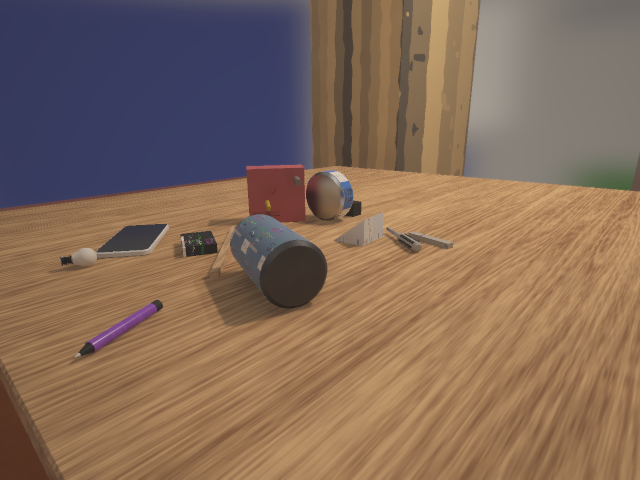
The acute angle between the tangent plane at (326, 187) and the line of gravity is 0°.
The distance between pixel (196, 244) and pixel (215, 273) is 94 mm.
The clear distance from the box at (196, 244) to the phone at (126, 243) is 32 mm.
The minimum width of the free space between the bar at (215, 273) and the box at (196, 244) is 6 mm.
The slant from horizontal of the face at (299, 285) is 90°.
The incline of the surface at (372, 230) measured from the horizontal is 90°.
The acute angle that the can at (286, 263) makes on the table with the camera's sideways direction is 64°.
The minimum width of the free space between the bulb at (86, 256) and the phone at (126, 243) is 15 mm.
